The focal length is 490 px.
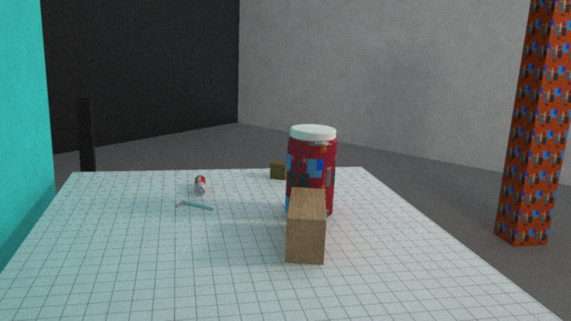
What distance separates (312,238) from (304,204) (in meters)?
0.066

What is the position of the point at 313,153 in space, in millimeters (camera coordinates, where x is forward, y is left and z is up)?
(790, -44, 11)

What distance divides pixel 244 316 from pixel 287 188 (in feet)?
1.054

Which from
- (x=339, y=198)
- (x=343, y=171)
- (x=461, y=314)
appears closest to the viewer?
(x=461, y=314)

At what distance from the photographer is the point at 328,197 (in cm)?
82.2

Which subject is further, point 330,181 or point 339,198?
point 339,198

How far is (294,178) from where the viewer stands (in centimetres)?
81.2

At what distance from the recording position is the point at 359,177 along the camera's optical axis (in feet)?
3.565

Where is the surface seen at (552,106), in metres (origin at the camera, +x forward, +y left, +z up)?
(2.209, -1.197, 0.245)

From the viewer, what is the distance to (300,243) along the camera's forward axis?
0.664 meters

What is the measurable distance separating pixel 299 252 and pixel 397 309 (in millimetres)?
155

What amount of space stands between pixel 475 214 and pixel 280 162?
6.753 feet

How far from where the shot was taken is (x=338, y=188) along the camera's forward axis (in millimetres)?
1001

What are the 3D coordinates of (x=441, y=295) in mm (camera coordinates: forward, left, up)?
(606, -193, -166)

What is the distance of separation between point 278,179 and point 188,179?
18.8cm

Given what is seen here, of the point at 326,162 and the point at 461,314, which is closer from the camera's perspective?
the point at 461,314

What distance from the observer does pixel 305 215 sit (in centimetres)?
66.8

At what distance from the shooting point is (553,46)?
2134 millimetres

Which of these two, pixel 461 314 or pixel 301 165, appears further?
pixel 301 165

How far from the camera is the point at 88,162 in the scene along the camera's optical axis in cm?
213.8

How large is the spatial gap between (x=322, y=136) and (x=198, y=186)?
0.270 meters

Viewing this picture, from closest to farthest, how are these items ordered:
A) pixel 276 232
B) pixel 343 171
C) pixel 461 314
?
pixel 461 314 < pixel 276 232 < pixel 343 171

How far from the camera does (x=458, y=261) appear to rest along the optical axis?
0.699 meters
